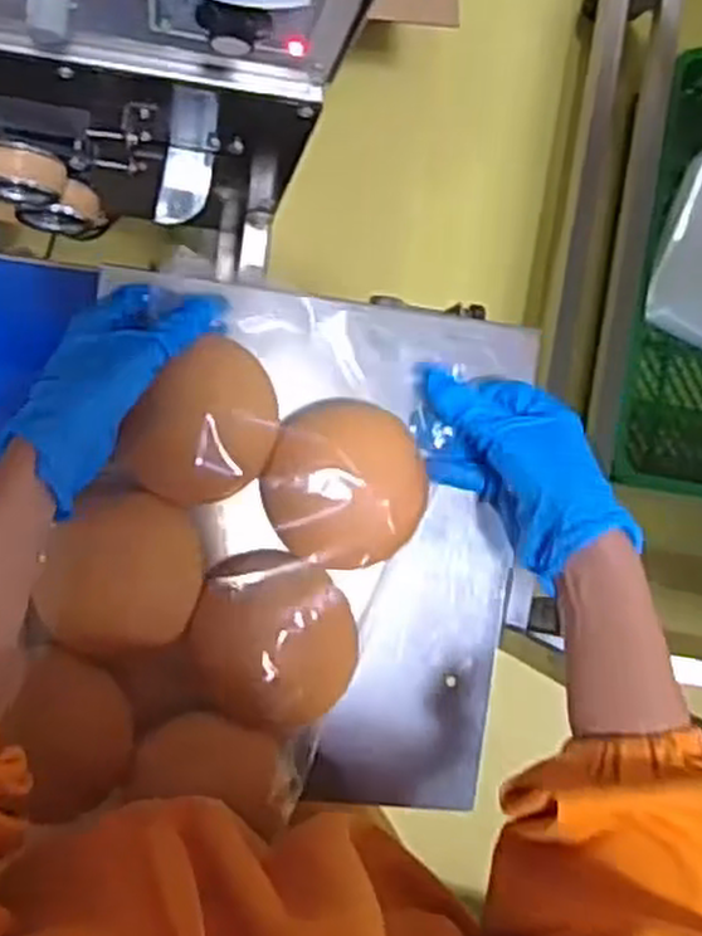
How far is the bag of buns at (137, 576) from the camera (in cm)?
55.7
